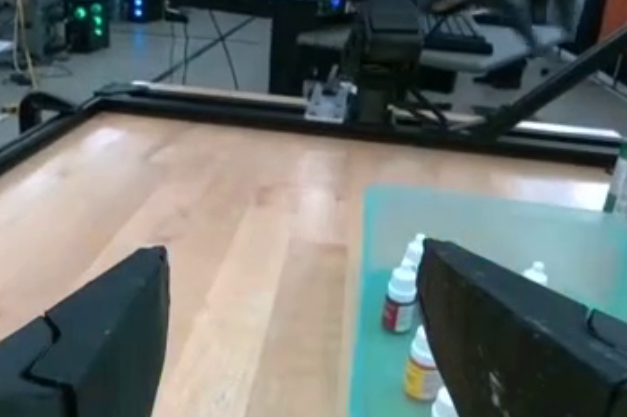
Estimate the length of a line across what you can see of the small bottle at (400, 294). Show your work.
Real size ≈ 4.3 cm
Endpoints: (395, 332), (404, 268)
Size in the image = √((404 - 395)² + (332 - 268)²) = 65 px
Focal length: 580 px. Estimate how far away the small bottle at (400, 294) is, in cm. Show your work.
Depth = focal length · real size / size in the image = 580 · 4.3 / 65 = 38.4 cm
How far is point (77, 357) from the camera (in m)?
0.064
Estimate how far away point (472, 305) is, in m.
0.084
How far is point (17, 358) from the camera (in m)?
0.063
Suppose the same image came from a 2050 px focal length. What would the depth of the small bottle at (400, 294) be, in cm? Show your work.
Depth = focal length · real size / size in the image = 2050 · 4.3 / 65 = 135.6 cm
